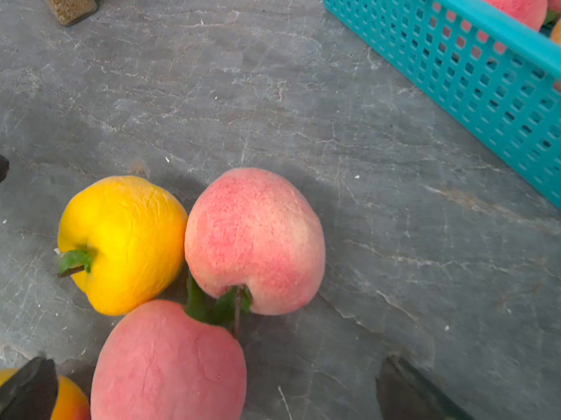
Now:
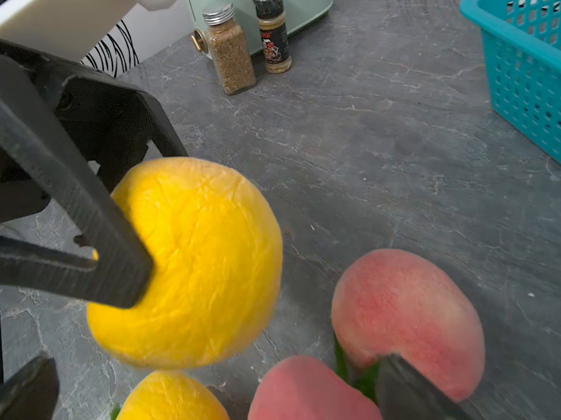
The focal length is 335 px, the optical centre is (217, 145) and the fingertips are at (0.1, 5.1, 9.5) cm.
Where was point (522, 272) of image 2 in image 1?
[350, 158]
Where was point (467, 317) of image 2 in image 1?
[313, 235]
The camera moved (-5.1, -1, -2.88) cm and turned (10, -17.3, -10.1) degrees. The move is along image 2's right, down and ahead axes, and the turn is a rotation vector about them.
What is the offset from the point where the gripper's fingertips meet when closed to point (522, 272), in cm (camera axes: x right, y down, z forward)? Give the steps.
Match in image 1: (350, 158)
Lens distortion: small
Corrected for the turn = (350, 158) rotated by (-10, 17.3, 10.1) degrees = (483, 266)
Parallax in x = 483 - 522 = -39 px
Pixels from centre = 483 - 217 = 266 px
Depth = (focal length · move right - pixels from centre · move ahead) / parallax = (335 · (-5.1) - 266 · (-2.88)) / (-39) = (-1708.5 - (-766.08)) / (-39) = -942.42 / (-39) = 24.2 cm
Right of the camera ≈ 22.2 cm
Down from the camera ≈ 8.6 cm
From the fingertips = (right, down, depth) - fingertips = (22.2, 8.6, 24.2) - (0.1, 5.1, 9.5) = (22.1, 3.5, 14.7) cm
Is that point where the fingertips would close? no
